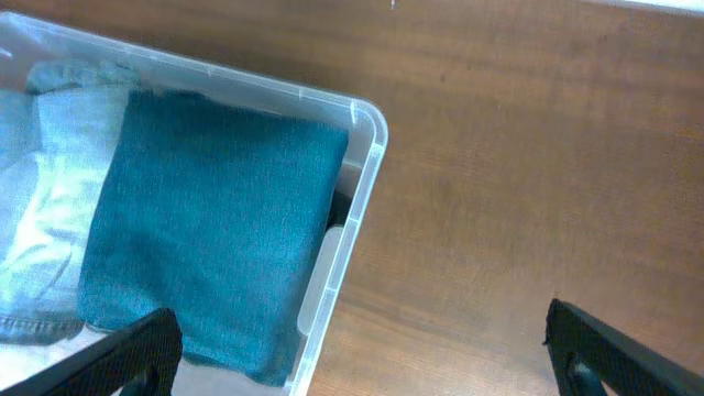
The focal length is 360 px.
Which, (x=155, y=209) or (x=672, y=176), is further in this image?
(x=672, y=176)

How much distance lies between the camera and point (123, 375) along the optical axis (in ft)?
0.24

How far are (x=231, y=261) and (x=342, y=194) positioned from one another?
12.3cm

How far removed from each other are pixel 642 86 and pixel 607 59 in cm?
4.6

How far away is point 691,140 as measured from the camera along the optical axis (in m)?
0.37

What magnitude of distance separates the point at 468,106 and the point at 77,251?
40.7 cm

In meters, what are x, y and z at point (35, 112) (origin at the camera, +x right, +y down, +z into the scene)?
(-0.299, -0.080, 0.337)

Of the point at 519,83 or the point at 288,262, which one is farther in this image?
the point at 519,83

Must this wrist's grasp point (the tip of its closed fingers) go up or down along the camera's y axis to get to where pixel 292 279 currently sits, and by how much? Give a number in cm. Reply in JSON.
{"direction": "down", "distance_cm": 3.5}

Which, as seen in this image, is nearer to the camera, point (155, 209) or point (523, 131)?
point (155, 209)

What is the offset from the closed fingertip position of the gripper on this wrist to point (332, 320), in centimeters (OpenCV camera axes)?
(-1.7, 9.5, 28.0)

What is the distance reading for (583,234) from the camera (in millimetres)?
363

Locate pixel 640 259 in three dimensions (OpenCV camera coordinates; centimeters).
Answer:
(29.2, 6.2, 35.3)

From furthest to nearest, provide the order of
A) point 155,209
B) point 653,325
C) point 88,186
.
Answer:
point 653,325 > point 88,186 > point 155,209

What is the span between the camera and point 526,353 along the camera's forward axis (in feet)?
1.14

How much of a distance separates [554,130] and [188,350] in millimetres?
419

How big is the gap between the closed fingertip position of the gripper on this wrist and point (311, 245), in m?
0.21

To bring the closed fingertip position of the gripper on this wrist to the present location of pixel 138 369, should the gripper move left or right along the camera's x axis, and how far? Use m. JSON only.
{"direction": "left", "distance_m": 0.046}

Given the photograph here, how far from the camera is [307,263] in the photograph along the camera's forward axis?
0.30m

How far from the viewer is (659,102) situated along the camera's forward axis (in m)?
0.38

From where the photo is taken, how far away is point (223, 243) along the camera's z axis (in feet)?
0.97

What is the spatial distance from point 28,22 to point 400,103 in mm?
370

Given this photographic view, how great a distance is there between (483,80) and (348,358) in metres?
0.34

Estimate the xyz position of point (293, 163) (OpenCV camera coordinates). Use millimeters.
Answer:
(-46, -28, 296)

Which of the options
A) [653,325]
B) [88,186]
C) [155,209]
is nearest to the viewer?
[155,209]

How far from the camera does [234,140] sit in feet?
0.96

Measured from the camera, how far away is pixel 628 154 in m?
0.37
